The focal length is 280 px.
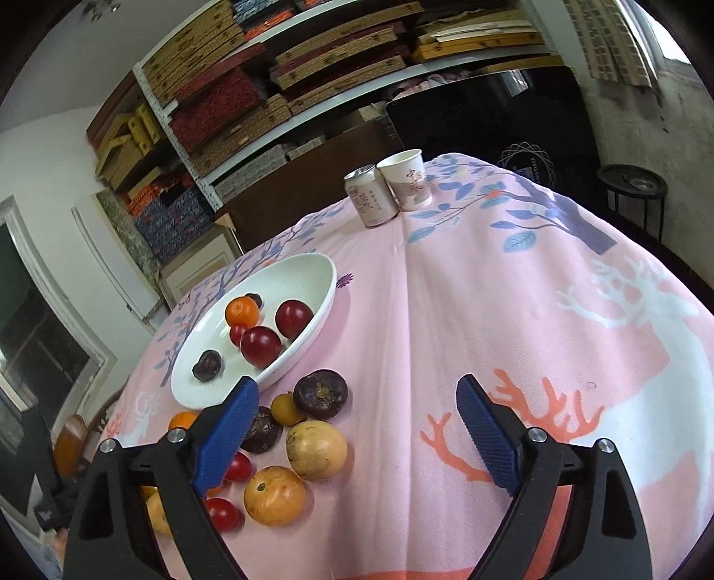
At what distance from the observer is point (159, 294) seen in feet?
4.409

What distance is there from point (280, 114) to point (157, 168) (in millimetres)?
866

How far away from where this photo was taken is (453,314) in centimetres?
20.5

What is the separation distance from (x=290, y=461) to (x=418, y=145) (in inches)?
42.82

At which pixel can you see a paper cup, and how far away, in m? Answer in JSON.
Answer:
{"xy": [408, 179], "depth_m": 0.363}

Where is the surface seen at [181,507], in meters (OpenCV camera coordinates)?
(-0.040, 0.046, 0.040)

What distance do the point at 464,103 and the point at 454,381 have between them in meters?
1.098

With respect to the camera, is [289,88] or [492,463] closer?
[492,463]

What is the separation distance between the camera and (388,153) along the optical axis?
1015 millimetres

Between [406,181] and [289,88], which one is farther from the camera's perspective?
[289,88]

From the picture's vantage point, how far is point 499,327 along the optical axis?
173 millimetres

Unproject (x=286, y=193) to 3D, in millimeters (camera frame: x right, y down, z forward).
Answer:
(-319, -489, 1113)

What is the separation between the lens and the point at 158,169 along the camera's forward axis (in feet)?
3.745

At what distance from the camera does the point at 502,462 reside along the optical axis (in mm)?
66

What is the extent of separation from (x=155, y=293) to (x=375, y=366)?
5.483ft

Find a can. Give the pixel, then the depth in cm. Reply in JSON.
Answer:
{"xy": [371, 196], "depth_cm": 39.0}

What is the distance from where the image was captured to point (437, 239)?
11.58 inches

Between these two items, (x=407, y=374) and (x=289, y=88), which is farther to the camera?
(x=289, y=88)

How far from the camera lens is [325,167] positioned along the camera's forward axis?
3.463 feet
